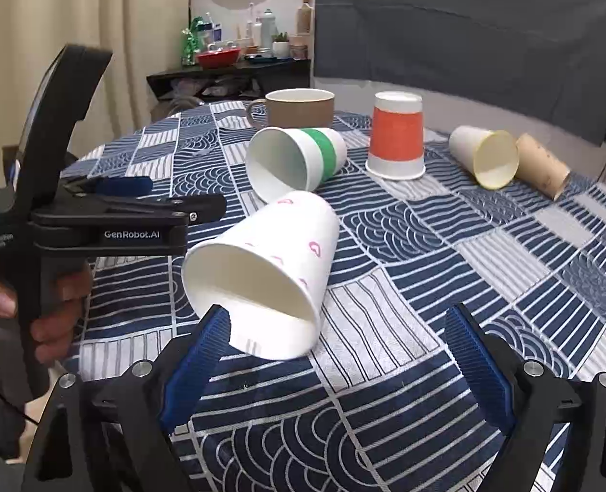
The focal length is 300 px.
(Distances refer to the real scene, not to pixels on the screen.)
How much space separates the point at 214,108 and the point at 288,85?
0.47m

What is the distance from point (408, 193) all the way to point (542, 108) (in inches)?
35.02

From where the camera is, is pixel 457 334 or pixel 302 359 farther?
pixel 302 359

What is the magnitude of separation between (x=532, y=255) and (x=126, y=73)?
1.38 metres

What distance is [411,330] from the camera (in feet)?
0.56

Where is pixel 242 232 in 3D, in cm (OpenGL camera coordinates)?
(-2.8, 0.6, -13.5)

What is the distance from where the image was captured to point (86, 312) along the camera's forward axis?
17.5 centimetres

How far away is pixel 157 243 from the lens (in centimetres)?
12.7

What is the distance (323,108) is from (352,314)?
0.29 m

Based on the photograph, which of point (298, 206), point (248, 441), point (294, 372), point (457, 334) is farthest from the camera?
point (298, 206)

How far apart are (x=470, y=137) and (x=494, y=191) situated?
2.99 inches

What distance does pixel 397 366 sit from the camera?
15.2 centimetres

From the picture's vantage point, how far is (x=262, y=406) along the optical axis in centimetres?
13.5

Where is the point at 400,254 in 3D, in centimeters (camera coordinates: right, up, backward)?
(7.7, -0.7, -22.5)

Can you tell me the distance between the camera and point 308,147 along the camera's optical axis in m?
0.24

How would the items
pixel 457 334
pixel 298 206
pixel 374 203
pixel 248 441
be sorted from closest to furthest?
pixel 457 334 < pixel 248 441 < pixel 298 206 < pixel 374 203

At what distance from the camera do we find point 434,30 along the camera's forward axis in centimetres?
72.2

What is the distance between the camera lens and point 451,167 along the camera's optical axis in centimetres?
35.6

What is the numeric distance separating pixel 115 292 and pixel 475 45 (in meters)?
1.10

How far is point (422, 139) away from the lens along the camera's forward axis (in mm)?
303

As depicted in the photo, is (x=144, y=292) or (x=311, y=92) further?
(x=311, y=92)

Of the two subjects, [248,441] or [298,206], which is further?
[298,206]

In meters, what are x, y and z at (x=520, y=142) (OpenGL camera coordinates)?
(0.295, 0.139, -0.306)
